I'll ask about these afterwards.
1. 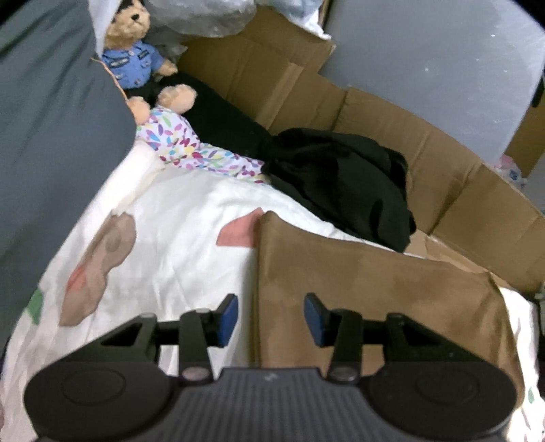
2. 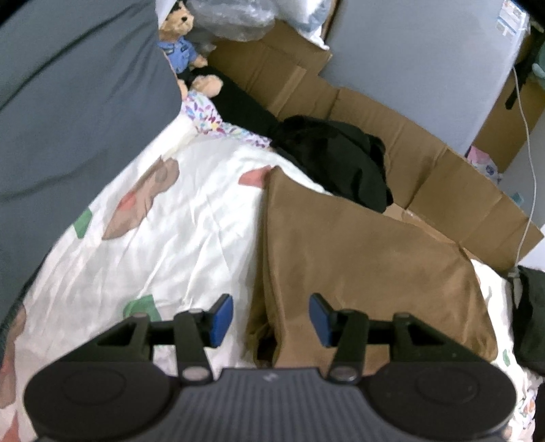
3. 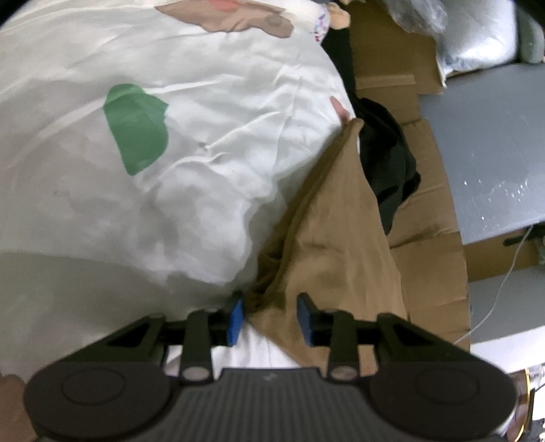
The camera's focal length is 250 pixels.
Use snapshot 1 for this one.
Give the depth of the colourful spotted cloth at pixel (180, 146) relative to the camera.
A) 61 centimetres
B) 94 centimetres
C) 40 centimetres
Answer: C)
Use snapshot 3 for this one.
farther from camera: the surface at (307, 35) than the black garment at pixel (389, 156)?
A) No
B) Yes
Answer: A)
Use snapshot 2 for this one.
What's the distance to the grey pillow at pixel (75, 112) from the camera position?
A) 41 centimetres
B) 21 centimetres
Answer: B)
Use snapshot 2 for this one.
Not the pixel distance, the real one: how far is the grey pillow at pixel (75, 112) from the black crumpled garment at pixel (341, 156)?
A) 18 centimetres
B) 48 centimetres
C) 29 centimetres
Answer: B)
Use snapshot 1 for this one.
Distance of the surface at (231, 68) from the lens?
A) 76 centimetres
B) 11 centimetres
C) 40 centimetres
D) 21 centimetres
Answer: C)
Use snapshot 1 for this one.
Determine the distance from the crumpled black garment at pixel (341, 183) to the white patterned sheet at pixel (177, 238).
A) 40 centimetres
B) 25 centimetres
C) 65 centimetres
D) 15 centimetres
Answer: B)
